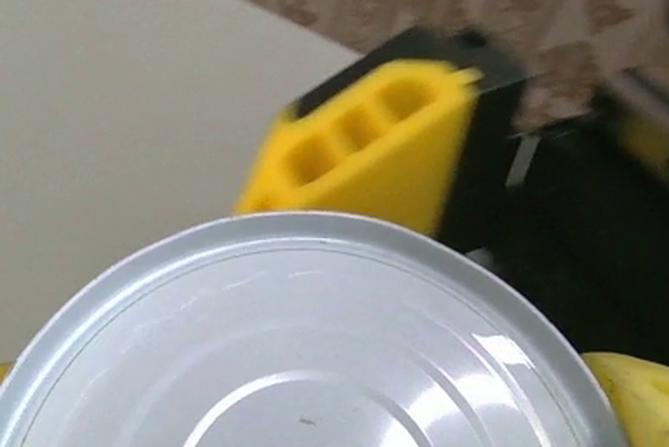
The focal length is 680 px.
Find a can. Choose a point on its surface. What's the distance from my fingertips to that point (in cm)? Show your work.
Where the fingertips would meet: at (310, 395), depth: about 9.4 cm
Can: at (285, 388), depth: about 8.0 cm
Forward = object depth - fingertip depth = 8.0 - 9.4 = -1.4 cm
Right of the fingertips: about -0.3 cm
Down from the fingertips: about -0.6 cm
Straight-line distance = sqrt(forward^2 + right^2 + down^2) = sqrt((-1.4)^2 + (-0.3)^2 + (-0.6)^2) = 1.6 cm
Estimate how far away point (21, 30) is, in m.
0.22
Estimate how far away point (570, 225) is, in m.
0.16
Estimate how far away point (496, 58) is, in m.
0.15
